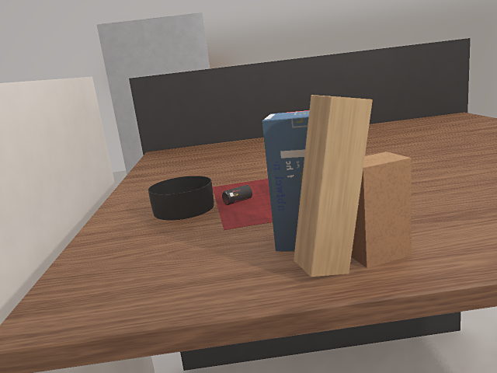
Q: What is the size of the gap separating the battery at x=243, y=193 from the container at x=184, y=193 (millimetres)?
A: 15mm
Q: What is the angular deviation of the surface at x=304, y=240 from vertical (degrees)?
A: 11°
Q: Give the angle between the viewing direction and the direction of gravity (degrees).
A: 74°
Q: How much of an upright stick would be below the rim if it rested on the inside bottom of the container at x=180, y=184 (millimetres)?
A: 44mm
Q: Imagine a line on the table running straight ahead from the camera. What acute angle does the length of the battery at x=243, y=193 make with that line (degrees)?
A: 59°
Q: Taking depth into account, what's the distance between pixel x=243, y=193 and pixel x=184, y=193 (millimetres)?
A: 114mm
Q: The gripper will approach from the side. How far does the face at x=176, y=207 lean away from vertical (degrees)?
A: 2°
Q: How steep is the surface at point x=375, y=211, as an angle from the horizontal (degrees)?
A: 90°
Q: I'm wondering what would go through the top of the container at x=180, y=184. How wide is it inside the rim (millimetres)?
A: 111mm
